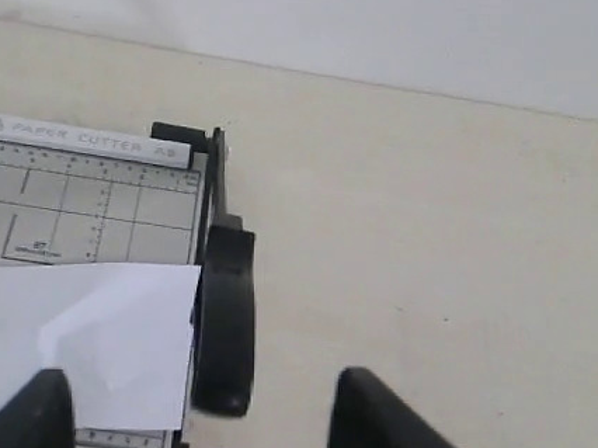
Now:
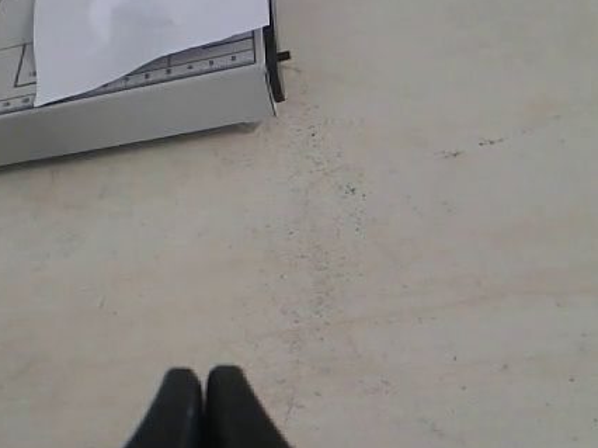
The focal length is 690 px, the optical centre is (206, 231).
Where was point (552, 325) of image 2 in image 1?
out of view
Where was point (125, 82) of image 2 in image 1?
hidden
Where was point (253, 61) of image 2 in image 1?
out of view
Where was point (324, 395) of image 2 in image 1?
out of view
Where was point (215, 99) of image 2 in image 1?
out of view
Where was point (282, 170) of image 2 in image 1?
out of view
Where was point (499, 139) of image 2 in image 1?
out of view
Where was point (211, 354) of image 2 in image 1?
out of view
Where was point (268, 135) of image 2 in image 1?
out of view
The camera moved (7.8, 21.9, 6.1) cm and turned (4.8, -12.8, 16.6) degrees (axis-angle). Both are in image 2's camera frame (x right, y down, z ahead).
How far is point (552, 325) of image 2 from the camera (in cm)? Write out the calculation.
Match in image 1: out of view, so can't triangulate
Estimated depth ≈ 24.1 cm
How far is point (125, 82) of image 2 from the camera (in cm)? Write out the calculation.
Match in image 1: hidden, so can't triangulate
Estimated depth ≈ 31.7 cm
